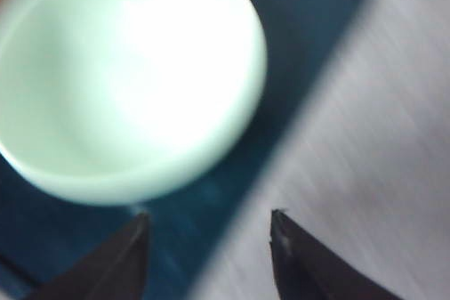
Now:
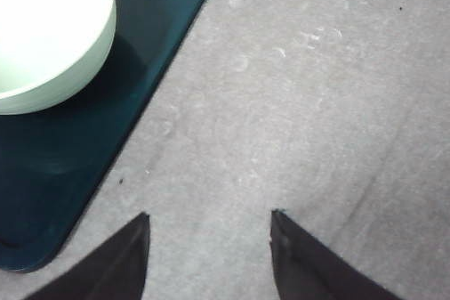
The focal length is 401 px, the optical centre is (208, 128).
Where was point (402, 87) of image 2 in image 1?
out of view
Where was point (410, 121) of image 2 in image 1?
out of view
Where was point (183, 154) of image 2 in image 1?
hidden
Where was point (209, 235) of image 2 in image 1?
out of view
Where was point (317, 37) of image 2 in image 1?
out of view
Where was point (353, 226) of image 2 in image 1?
out of view
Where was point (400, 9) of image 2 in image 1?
out of view
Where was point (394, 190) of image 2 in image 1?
out of view
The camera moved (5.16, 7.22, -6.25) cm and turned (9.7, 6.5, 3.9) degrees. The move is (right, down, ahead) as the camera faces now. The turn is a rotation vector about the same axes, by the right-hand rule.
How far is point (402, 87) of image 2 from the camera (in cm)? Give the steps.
Match in image 1: out of view, so can't triangulate
Depth by eye ~ 27.3 cm
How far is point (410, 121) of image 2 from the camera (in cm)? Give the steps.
Match in image 1: out of view, so can't triangulate
Depth by eye ~ 26.2 cm
